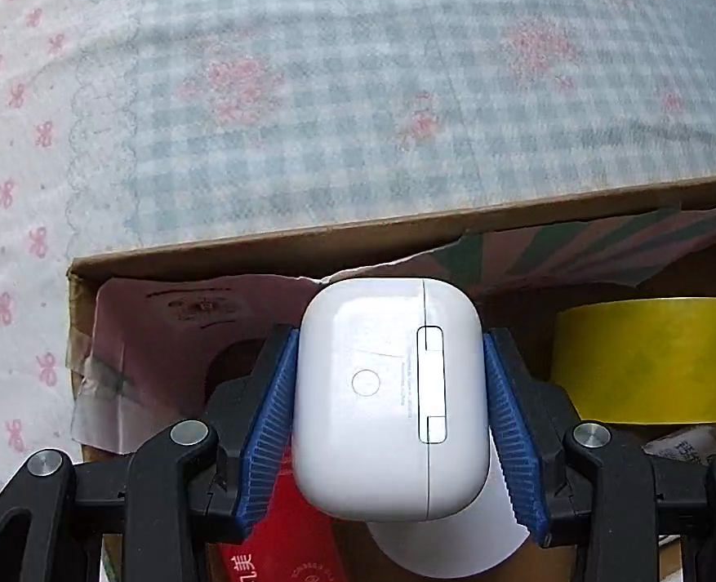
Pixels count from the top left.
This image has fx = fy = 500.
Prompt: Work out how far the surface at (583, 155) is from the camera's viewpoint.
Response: The depth is 237 millimeters.

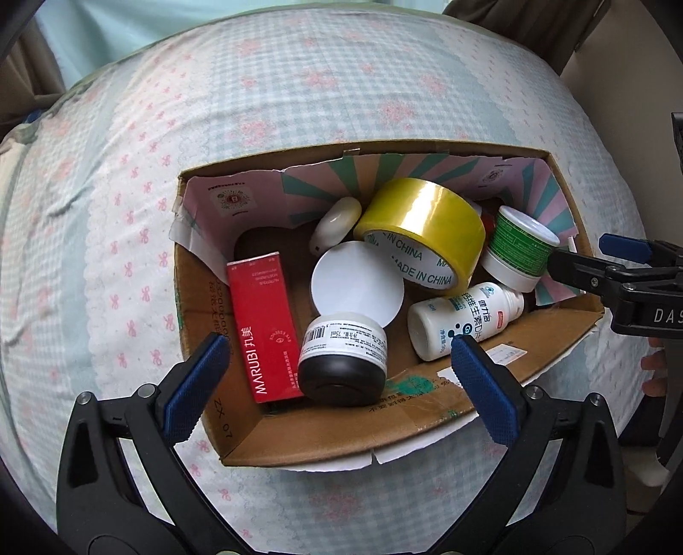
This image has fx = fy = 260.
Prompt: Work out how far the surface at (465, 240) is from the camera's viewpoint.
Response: The depth is 159 millimeters.

